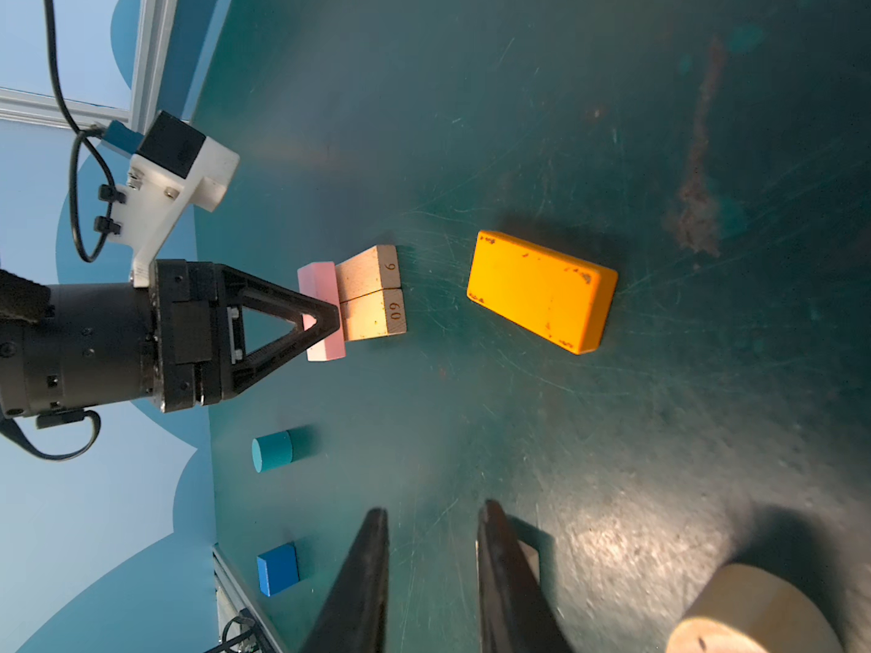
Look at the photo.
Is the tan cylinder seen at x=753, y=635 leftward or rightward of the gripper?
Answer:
Right.
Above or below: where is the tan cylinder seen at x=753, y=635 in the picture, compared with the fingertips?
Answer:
Below.
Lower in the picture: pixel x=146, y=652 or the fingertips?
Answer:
Pixel x=146, y=652.
